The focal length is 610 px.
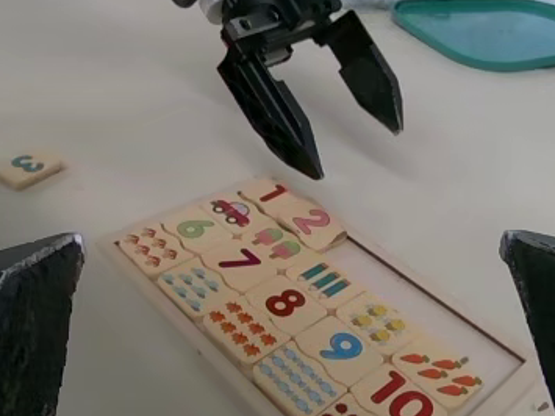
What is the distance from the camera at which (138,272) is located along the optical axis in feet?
1.033

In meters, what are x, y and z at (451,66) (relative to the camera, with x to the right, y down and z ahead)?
(0.162, -0.133, 0.587)

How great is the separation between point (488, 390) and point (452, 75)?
1.174 ft

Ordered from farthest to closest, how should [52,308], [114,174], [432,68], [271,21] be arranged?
[432,68] > [114,174] > [271,21] > [52,308]

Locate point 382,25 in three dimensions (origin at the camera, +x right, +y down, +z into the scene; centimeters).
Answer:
(11.0, -19.3, 65.9)

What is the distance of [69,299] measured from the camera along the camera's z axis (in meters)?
0.095

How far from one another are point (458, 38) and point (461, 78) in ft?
0.336

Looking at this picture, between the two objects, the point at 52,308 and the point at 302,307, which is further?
the point at 302,307

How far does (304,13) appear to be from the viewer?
0.347 m

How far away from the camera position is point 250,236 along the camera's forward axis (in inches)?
13.63

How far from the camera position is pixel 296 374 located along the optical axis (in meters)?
0.273

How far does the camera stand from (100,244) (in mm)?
330

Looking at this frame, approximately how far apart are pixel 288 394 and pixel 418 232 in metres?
0.148

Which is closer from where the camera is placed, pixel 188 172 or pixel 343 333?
pixel 343 333

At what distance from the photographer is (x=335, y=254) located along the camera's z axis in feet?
1.125

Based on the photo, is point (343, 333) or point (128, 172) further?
point (128, 172)

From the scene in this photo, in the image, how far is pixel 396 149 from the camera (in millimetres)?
445

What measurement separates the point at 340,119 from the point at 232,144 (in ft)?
0.306

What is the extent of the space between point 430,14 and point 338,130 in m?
0.317

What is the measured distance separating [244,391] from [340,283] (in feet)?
0.284

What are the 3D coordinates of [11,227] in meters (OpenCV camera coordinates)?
(-0.149, 0.011, 0.333)

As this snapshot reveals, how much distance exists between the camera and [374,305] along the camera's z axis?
1.033 feet

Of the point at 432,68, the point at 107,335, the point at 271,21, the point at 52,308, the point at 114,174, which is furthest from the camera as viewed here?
the point at 432,68
